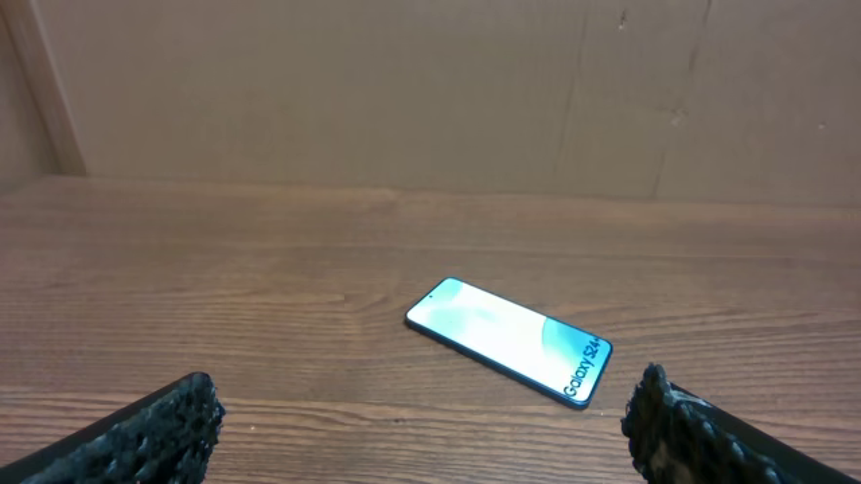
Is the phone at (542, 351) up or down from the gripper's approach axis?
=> down
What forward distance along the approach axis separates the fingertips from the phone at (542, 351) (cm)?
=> 19.6 cm
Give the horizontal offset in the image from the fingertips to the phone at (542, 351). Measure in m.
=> 0.087 m to the right
